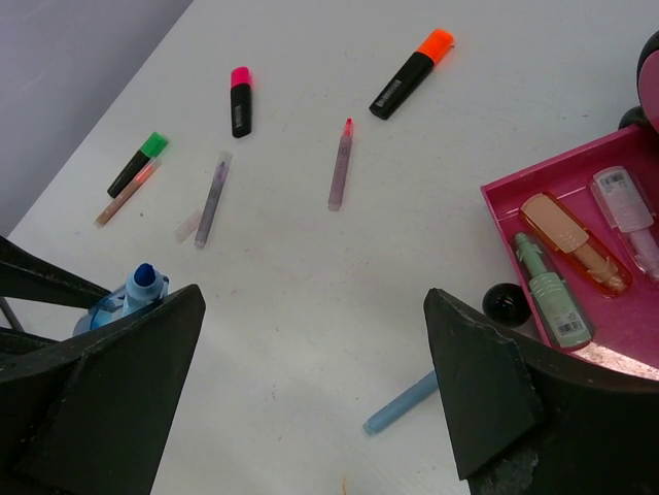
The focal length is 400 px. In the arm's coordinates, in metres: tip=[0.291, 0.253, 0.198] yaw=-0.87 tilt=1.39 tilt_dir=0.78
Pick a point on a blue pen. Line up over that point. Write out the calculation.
Blue pen: pixel (426, 386)
Spot straight below the gripper: (420, 381)
Error right in the picture ≈ 0.005 m
Error up in the picture ≈ -0.003 m
Picture right, in the arm's axes = (cos(yaw), sin(yaw)) = (cos(-0.87), sin(-0.87)) = (0.645, -0.764)
Picture up, in the arm's axes = (-sin(yaw), cos(yaw)) = (0.764, 0.645)
Move = error right · picture right + error up · picture up = 0.005 · (0.645, -0.764) + (-0.003) · (0.764, 0.645) = (0.001, -0.006) m
New position = tip + move = (0.291, 0.253) + (0.001, -0.006) = (0.292, 0.247) m
Distance to move = √(0.001² + (-0.006)²) = 0.006 m
Lined up before moving (within 0.02 m)? 0.006 < 0.02, so yes
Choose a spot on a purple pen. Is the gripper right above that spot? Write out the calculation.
Purple pen: pixel (346, 138)
Spot straight below the gripper: (420, 381)
Error right in the picture ≈ -0.047 m
Error up in the picture ≈ 0.240 m
Picture right, in the arm's axes = (cos(yaw), sin(yaw)) = (cos(-0.87), sin(-0.87)) = (0.645, -0.764)
Picture up, in the arm's axes = (-sin(yaw), cos(yaw)) = (0.764, 0.645)
Move = error right · picture right + error up · picture up = -0.047 · (0.645, -0.764) + 0.240 · (0.764, 0.645) = (0.153, 0.191) m
New position = tip + move = (0.291, 0.253) + (0.153, 0.191) = (0.444, 0.444) m
Distance to move = √(0.153² + 0.191²) = 0.245 m
Lined up (within 0.02 m)? 0.245 ≥ 0.02, so no
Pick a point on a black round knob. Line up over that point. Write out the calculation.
Black round knob: pixel (505, 301)
Spot straight below the gripper: (420, 381)
Error right in the picture ≈ 0.068 m
Error up in the picture ≈ 0.040 m
Picture right, in the arm's axes = (cos(yaw), sin(yaw)) = (cos(-0.87), sin(-0.87)) = (0.645, -0.764)
Picture up, in the arm's axes = (-sin(yaw), cos(yaw)) = (0.764, 0.645)
Move = error right · picture right + error up · picture up = 0.068 · (0.645, -0.764) + 0.040 · (0.764, 0.645) = (0.074, -0.026) m
New position = tip + move = (0.291, 0.253) + (0.074, -0.026) = (0.365, 0.227) m
Distance to move = √(0.074² + (-0.026)²) = 0.078 m
Lined up before moving (within 0.02 m)? 0.078 ≥ 0.02, so no
